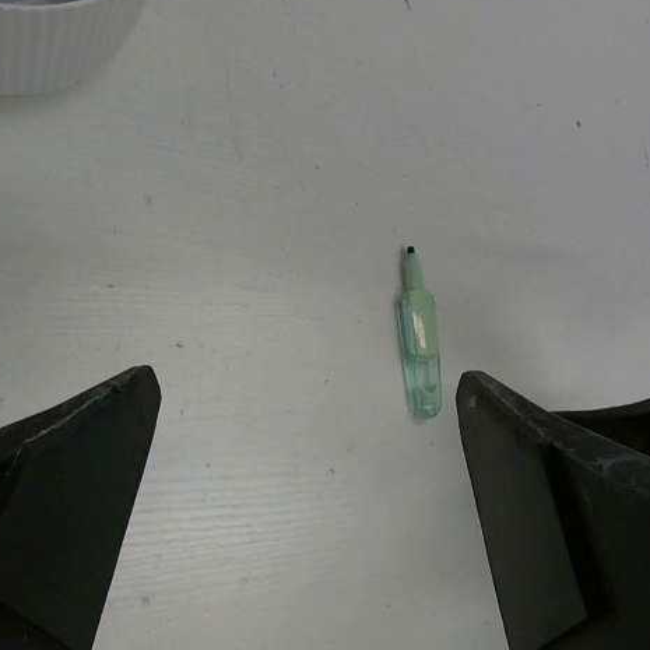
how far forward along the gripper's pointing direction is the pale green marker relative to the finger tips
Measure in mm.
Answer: about 153mm
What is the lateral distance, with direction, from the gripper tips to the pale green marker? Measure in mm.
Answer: right: 66mm
